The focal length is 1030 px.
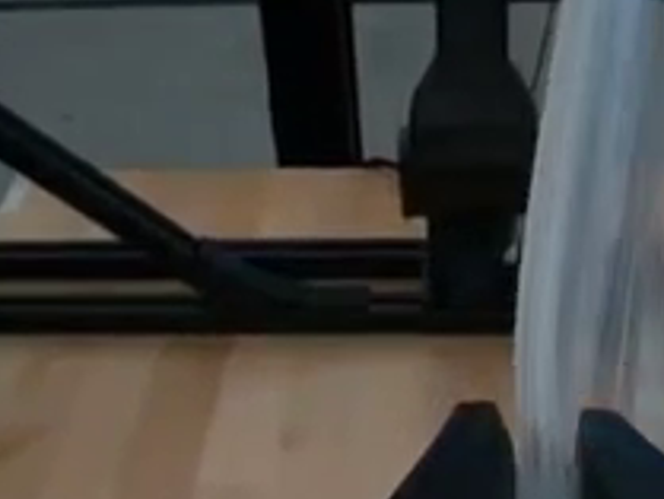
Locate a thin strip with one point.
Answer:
(595, 182)

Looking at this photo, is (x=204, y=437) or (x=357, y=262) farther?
(x=357, y=262)

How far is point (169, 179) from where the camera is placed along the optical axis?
80.0cm

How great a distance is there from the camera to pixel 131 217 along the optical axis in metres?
0.626

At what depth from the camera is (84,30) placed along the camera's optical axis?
2.553 meters

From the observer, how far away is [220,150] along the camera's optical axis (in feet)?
6.891

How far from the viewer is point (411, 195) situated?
57.6cm

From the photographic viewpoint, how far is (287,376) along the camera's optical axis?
2.082 ft

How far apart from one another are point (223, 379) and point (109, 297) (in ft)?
0.338

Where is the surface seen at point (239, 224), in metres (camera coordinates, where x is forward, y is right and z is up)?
(0.746, -0.064, 0.018)

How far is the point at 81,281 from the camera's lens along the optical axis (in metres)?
0.705

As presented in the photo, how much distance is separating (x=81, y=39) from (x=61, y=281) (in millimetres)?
1934

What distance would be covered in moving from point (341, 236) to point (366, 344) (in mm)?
105

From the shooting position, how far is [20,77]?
2.391 metres

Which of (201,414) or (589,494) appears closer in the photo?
(589,494)

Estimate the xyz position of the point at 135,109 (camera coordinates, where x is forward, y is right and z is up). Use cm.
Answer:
(224.6, -41.1, 29.4)

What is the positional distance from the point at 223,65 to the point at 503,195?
1.870 metres
